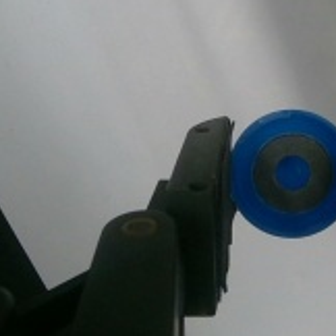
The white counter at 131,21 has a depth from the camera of 266 millimetres.
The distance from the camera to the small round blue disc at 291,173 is 87 millimetres.
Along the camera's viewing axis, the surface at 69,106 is 281 millimetres out.
